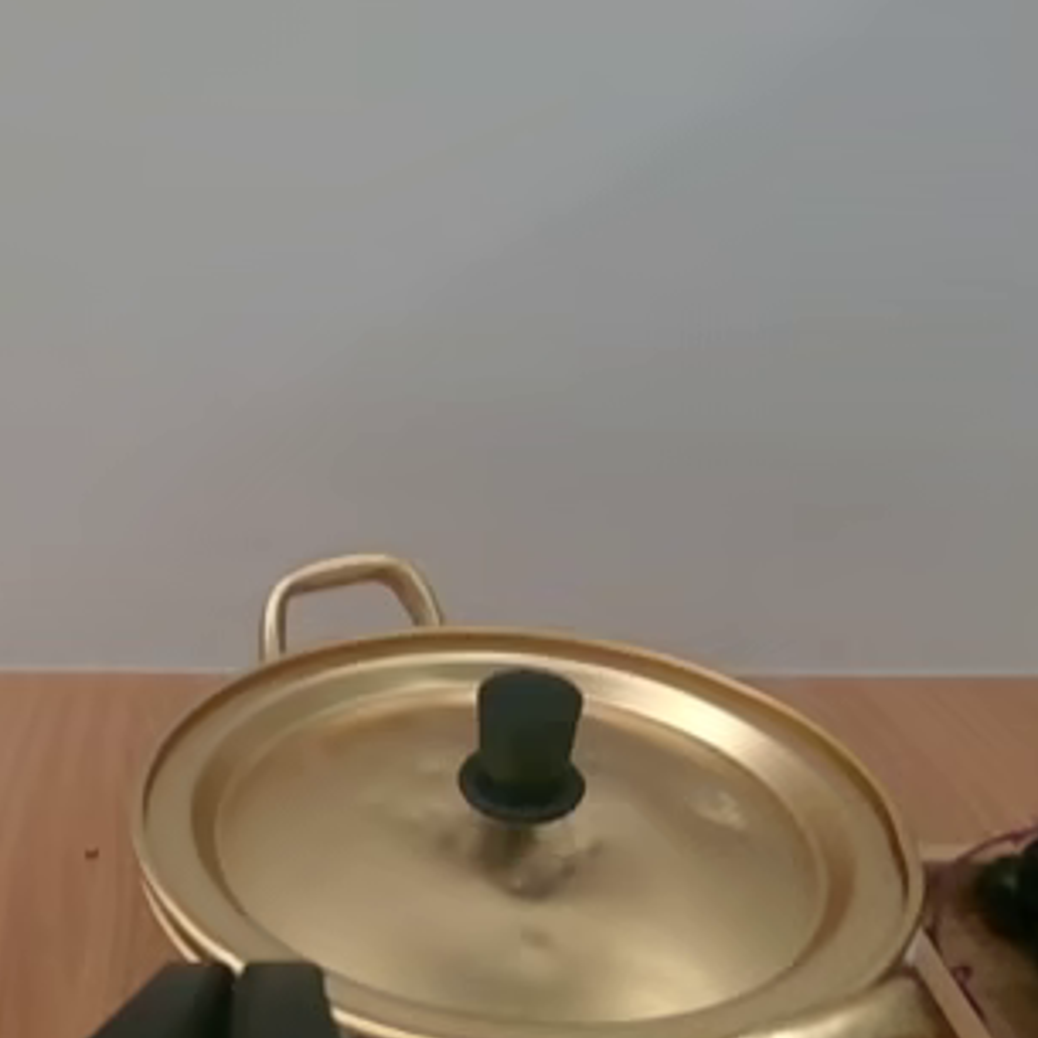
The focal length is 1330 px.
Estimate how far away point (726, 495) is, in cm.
48.2
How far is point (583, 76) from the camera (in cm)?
40.6
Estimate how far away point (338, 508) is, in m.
0.475
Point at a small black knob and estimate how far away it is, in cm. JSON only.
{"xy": [525, 750], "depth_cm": 28.0}
